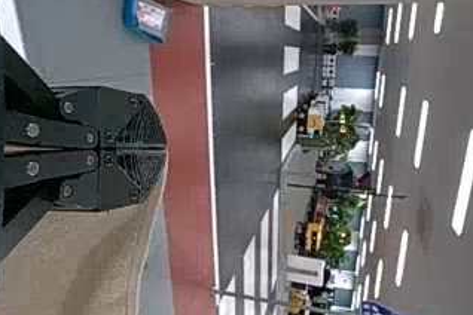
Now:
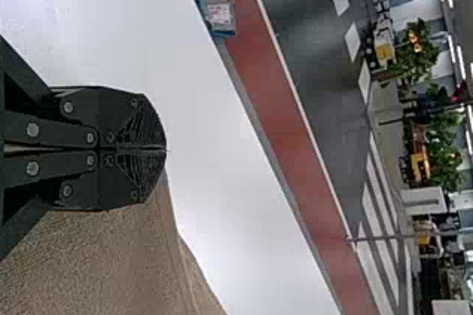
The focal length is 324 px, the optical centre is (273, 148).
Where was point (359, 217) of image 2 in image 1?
[234, 270]
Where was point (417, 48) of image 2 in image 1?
[342, 129]
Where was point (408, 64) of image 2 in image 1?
[331, 140]
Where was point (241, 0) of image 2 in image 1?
[186, 16]
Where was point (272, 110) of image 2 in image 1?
[178, 133]
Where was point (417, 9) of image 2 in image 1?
[354, 97]
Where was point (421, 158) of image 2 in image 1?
[317, 228]
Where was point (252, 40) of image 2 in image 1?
[182, 58]
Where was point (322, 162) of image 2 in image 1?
[213, 202]
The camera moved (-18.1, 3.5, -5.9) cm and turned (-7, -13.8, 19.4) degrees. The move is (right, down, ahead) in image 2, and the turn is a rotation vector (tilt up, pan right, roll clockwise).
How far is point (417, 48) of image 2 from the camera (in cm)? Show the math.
In image 1: (342, 129)
Lens distortion: small
With the camera's turn undone = (342, 129) rotated by (7, 13.8, -19.4) degrees = (412, 48)
Disparity in x = 412 - 417 = -5 px, too small to triangulate
Depth by eye ≈ 826.0 cm
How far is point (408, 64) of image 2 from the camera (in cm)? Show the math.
In image 1: (331, 140)
Lens distortion: small
With the camera's turn undone = (331, 140) rotated by (7, 13.8, -19.4) degrees = (403, 64)
Disparity in x = 403 - 408 = -5 px, too small to triangulate
Depth by eye ≈ 822.9 cm
